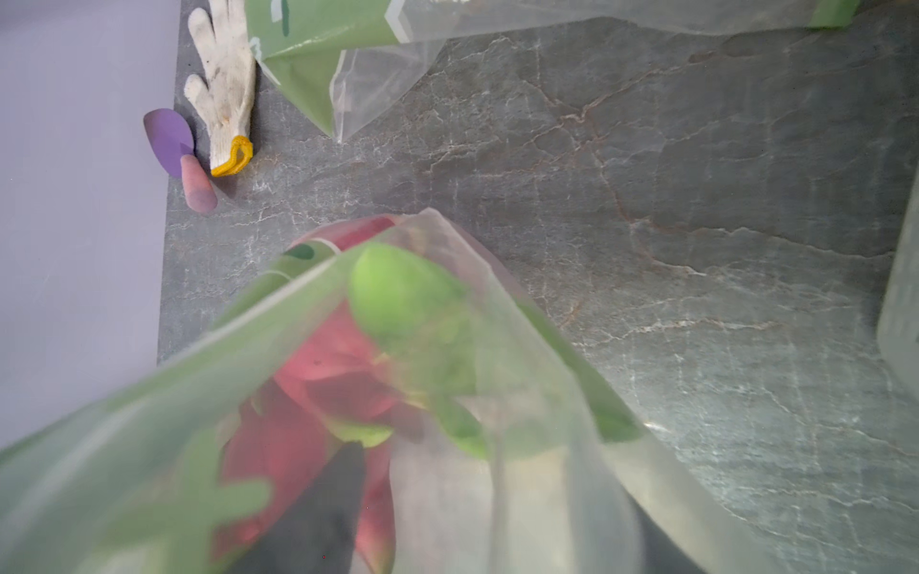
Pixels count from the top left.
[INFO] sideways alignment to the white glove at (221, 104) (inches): left 10.3
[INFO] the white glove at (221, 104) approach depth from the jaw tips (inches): 12.7
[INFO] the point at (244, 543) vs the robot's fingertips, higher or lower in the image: lower
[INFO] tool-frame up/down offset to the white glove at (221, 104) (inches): up 3.6
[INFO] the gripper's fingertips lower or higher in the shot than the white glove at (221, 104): lower
